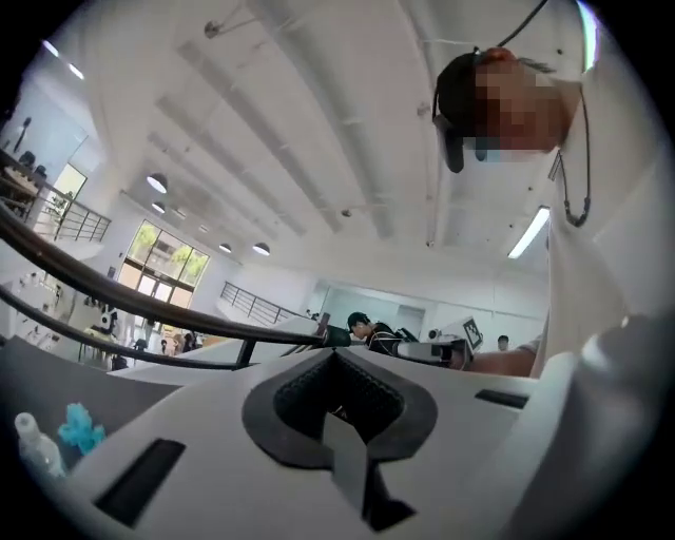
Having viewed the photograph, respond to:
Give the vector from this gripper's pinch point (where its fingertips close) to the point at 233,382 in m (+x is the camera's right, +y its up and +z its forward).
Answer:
(-0.057, 0.000, -0.050)

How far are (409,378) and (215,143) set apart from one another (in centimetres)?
413.9

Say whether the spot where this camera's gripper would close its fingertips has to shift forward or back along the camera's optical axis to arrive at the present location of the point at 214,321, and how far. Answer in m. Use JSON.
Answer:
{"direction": "forward", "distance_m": 0.431}

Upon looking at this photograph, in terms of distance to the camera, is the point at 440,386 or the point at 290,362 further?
the point at 290,362

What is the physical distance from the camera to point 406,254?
3.642m

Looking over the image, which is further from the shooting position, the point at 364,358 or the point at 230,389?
the point at 364,358

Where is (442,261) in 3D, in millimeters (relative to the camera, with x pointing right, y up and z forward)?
(2499, 233, 3304)

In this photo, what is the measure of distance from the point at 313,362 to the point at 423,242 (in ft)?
13.254

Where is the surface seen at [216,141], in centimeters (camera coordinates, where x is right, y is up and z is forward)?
(-232.7, 255.0, 218.3)

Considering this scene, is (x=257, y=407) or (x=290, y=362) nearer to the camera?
(x=257, y=407)

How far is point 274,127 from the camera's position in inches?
79.38

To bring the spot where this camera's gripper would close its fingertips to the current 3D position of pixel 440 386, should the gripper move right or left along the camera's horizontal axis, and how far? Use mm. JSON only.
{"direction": "right", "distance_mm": 41}

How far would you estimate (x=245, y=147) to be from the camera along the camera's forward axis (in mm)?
2300

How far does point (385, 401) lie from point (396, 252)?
3.994 meters

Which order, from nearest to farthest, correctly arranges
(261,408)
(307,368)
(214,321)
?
(261,408)
(307,368)
(214,321)

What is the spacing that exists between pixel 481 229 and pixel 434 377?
12.617ft

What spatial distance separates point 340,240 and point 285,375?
4303 millimetres

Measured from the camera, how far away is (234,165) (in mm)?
2674

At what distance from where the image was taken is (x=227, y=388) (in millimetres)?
54

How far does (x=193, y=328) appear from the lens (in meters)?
0.461

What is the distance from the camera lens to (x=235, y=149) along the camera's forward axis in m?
2.345

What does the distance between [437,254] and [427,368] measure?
4.097 m

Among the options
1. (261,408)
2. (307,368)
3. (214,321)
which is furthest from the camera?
(214,321)

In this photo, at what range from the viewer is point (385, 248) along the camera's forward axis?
3852mm

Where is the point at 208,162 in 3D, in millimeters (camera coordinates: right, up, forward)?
(-2798, 2395, 2563)

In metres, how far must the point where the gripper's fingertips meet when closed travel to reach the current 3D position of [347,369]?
0.022

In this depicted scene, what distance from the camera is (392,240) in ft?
12.394
